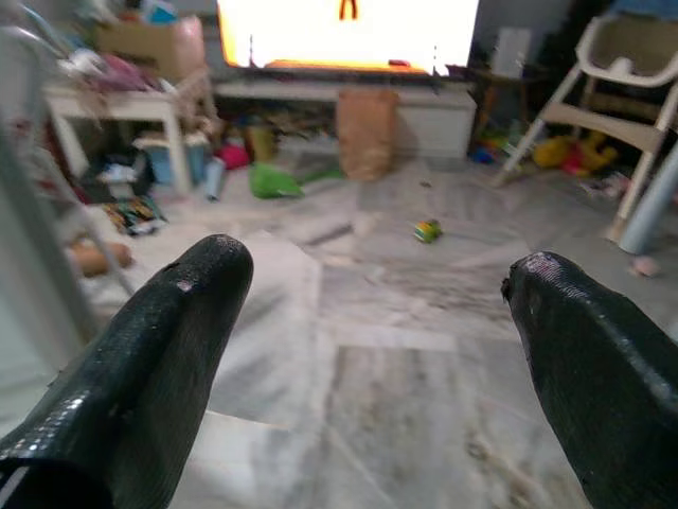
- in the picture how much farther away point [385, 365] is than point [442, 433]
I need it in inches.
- around 5.6 in
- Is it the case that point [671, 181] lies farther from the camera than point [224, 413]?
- yes
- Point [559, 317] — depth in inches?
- around 3.1 in
